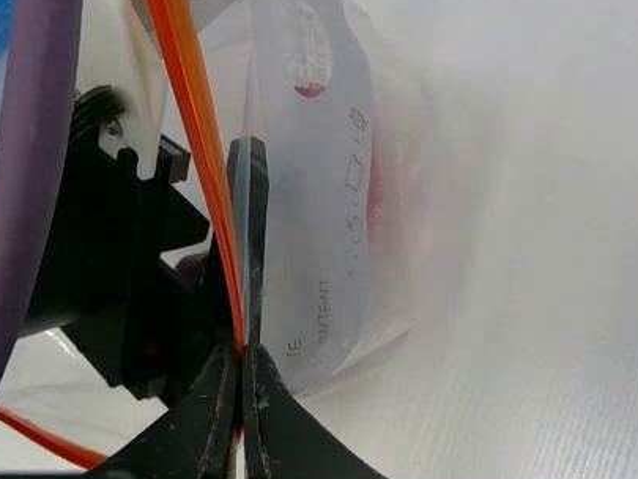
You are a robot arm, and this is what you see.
distance from camera to the spot at pixel 418,98? Round it. Tell me briefly.
Close to 0.38 m.
The spot at pixel 66,287 and the spot at pixel 586,372: which is further from the camera? Tell me briefly.
The spot at pixel 586,372.
I'd like the distance from the camera to the spot at pixel 589,246. Round it. Tell me briefly.
0.34 m or so.
